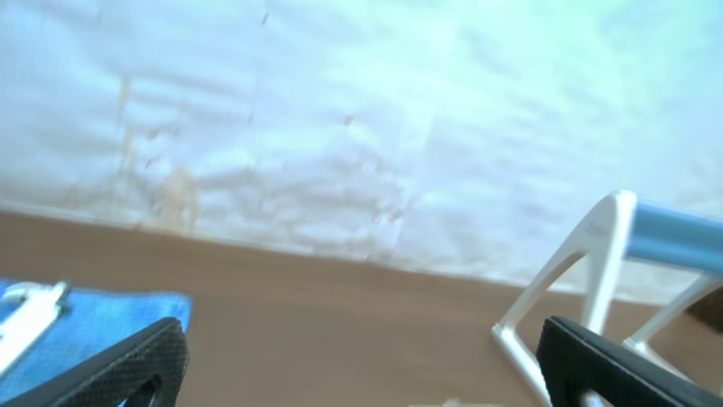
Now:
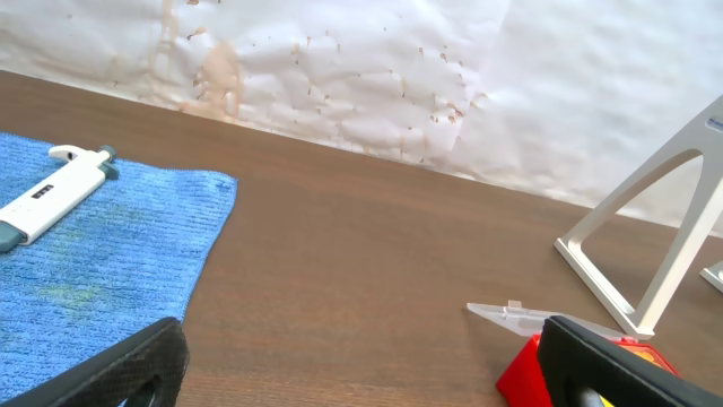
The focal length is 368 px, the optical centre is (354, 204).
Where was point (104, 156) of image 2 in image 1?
[58, 294]
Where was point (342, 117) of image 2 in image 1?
[292, 223]
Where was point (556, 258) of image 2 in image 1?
[492, 347]
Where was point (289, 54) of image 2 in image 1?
[241, 174]
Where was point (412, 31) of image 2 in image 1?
[349, 150]
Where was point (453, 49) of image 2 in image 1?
[386, 163]
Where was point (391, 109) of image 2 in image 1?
[336, 214]
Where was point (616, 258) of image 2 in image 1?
hidden
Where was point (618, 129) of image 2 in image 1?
[536, 217]
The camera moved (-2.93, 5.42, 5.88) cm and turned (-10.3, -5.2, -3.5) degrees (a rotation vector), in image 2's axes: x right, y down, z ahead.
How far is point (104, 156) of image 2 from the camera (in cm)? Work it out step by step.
Match in image 1: (58, 294)
Lens distortion: small
Without the rotation = (58, 294) rotated by (10.3, 5.2, 3.5) degrees = (112, 207)
Shift in y = 207 - 156 = 51 px
Pixels from centre = 207 - 204 = 3 px
Depth = (focal length * move down - pixels from centre * move ahead) / shift = (368 * 5.42 - 3 * 5.88) / 51 = (1994.56 - 17.64) / 51 = 1976.92 / 51 = 38.8 cm
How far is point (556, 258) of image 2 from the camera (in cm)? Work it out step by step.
Match in image 1: (492, 347)
Lens distortion: small
Without the rotation = (492, 347) rotated by (10.3, 5.2, 3.5) degrees = (516, 288)
Shift in x = 516 - 556 = -40 px
Pixels from centre = 516 - 354 = 162 px
Depth = (focal length * move right - pixels from centre * move ahead) / shift = (368 * (-2.93) - 162 * 5.88) / (-40) = (-1078.24 - 952.56) / (-40) = -2030.8 / (-40) = 50.8 cm
